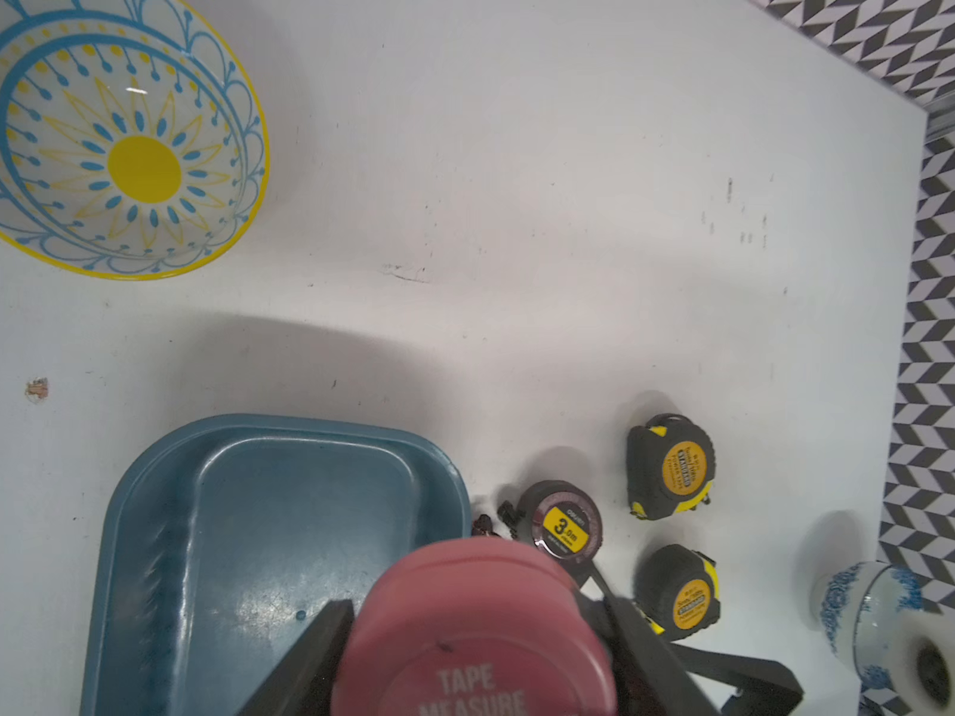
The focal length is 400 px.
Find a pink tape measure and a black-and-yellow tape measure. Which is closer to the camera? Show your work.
Pink tape measure: pixel (471, 595), depth ≈ 8.6 cm
Black-and-yellow tape measure: pixel (668, 467), depth ≈ 32.4 cm
Depths: 8.6 < 32.4
Answer: pink tape measure
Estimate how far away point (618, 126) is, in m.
0.34
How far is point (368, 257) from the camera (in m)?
0.27
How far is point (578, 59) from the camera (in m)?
0.33
